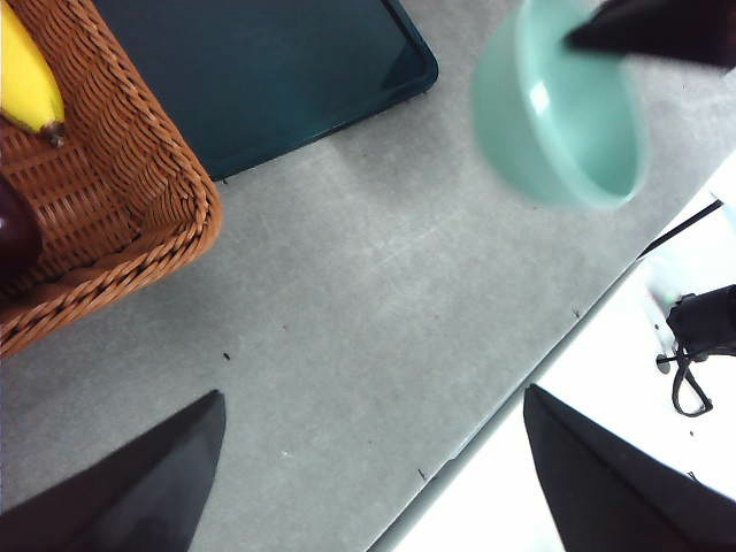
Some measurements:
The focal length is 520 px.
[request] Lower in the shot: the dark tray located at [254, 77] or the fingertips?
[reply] the fingertips
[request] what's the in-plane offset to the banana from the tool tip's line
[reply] 0.184 m to the left and 0.060 m up
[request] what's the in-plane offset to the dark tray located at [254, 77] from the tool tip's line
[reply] 0.094 m to the left and 0.073 m up
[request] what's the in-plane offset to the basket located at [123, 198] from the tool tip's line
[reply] 0.155 m to the left and 0.004 m up
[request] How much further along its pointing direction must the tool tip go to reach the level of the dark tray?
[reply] 0.321 m
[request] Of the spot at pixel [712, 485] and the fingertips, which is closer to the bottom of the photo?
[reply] the spot at pixel [712, 485]
